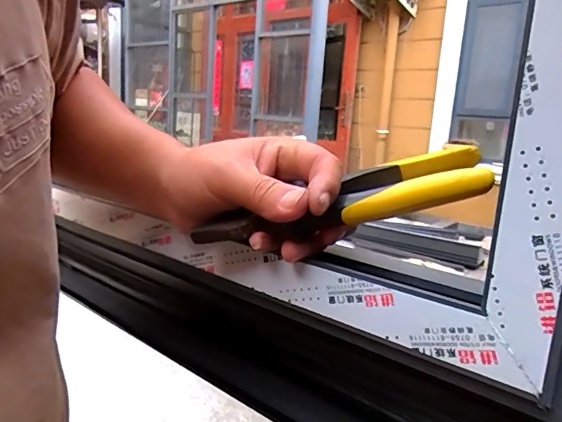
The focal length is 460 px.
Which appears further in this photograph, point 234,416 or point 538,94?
point 234,416

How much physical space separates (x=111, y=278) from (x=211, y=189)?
11.91 inches

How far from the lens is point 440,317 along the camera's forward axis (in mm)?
249

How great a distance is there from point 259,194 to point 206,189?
0.133 feet

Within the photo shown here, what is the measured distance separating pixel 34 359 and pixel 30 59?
198 mm

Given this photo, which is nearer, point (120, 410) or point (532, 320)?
point (532, 320)

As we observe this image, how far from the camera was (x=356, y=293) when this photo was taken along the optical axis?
28.2 cm

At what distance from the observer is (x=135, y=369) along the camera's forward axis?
8.079ft

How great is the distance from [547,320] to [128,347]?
2676mm

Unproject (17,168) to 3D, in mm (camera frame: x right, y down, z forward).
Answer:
(-153, -25, 267)

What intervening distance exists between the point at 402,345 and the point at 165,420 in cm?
208.5

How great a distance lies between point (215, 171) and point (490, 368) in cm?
19.5

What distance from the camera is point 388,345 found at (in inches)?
10.66

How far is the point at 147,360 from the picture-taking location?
2534mm

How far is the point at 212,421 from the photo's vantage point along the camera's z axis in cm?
223.8

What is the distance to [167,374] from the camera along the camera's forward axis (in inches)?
97.76

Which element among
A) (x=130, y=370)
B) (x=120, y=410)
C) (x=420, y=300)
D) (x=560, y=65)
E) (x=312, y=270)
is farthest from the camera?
(x=130, y=370)

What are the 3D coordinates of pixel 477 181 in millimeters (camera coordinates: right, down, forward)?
(117, -18, 270)

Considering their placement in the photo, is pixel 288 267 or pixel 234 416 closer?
pixel 288 267

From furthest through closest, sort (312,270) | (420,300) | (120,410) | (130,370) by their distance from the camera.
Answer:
(130,370) → (120,410) → (312,270) → (420,300)

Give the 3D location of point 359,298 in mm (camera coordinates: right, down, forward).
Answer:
(49, 54, 281)

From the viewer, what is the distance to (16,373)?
0.306 metres

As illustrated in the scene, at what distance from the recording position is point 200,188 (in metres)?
0.303
